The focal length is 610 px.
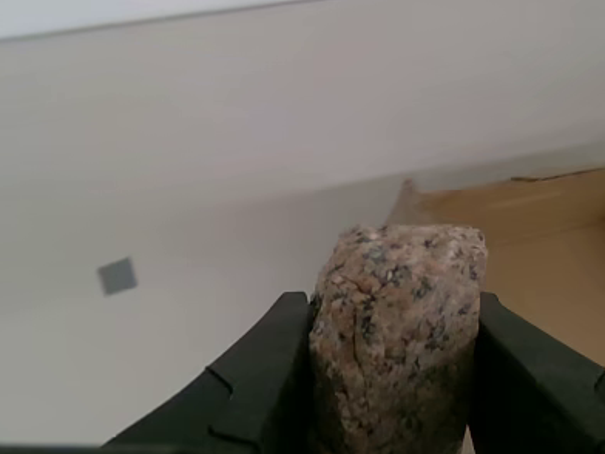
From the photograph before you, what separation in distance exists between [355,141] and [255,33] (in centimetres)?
14.5

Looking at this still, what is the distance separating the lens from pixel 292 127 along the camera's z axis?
0.522 metres

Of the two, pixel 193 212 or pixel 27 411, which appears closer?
pixel 27 411

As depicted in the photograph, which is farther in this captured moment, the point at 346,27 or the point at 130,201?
the point at 346,27

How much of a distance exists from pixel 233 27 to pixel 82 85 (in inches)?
5.78

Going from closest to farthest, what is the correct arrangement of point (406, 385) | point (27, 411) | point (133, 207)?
1. point (406, 385)
2. point (27, 411)
3. point (133, 207)

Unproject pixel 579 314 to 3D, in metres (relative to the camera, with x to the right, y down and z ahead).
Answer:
(0.216, 0.068, 0.466)

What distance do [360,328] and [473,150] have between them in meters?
0.486

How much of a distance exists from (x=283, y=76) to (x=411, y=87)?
119 millimetres

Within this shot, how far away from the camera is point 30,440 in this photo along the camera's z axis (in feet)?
1.277

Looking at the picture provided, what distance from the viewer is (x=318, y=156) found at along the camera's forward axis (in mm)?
511

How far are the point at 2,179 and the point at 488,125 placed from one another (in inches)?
16.12

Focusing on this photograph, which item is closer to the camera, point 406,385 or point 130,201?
point 406,385

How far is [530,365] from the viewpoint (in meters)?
0.075

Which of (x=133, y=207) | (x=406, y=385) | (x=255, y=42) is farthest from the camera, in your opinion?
(x=255, y=42)

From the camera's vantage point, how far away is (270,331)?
8.8cm

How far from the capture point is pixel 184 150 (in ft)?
1.634

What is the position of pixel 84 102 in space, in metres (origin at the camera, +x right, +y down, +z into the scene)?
(-0.180, -0.103, 0.508)

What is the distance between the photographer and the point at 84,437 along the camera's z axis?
394mm

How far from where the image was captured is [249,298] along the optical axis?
1.471 ft

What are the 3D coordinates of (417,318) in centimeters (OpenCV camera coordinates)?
(1.5, 1.2, 7.7)

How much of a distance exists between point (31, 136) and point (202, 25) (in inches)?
7.22

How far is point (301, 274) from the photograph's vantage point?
1.515 ft
